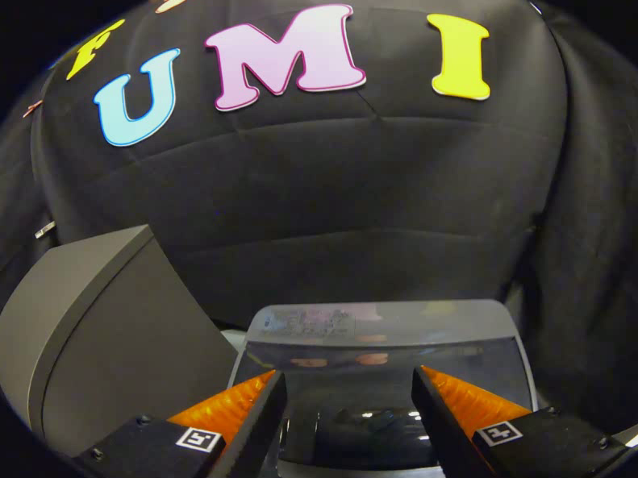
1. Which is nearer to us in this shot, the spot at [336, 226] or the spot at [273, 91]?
spot at [273, 91]
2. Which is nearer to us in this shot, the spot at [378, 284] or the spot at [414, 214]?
spot at [414, 214]
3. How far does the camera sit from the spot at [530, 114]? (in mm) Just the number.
339
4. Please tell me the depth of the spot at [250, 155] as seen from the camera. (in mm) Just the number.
481
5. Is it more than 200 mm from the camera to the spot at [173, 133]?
yep
